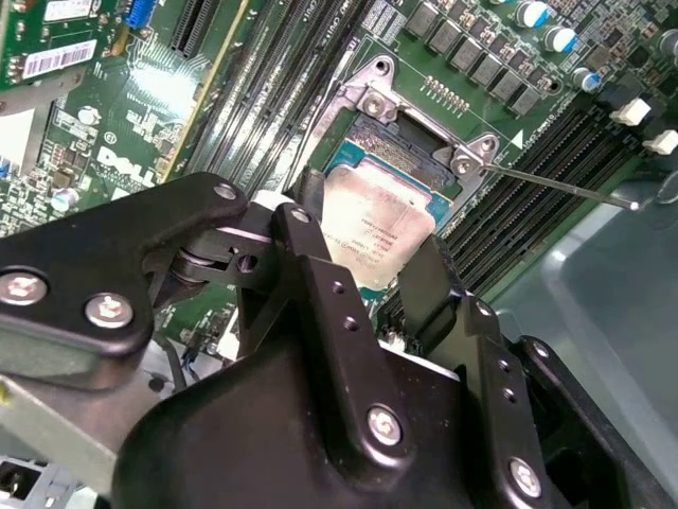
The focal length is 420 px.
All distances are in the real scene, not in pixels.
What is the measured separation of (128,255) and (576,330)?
0.577 ft

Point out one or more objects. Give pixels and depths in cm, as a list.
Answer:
- dark square socket [410, 143]: 17.9 cm
- thin metal lever [561, 186]: 13.8 cm
- cpu [374, 225]: 15.3 cm

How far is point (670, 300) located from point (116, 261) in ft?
0.587

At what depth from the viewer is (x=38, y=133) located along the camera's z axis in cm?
17.6

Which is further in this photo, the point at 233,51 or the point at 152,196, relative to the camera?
the point at 233,51

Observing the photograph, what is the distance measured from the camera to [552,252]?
0.208 meters

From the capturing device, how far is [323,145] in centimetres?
18.1

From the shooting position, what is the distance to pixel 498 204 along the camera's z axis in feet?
0.630

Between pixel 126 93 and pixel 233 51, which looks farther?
pixel 126 93

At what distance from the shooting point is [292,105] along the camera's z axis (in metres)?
0.172

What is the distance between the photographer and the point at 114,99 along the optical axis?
0.569 ft

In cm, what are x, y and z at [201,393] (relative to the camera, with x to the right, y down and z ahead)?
(-2.0, 2.1, 6.3)

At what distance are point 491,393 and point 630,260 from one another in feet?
0.424

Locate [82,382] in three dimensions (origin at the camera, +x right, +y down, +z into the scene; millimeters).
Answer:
(-38, 19, 61)

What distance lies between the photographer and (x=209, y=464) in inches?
2.11

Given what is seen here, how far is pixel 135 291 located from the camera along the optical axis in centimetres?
6.9

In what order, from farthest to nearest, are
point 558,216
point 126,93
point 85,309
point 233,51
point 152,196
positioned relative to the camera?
point 558,216
point 126,93
point 233,51
point 152,196
point 85,309
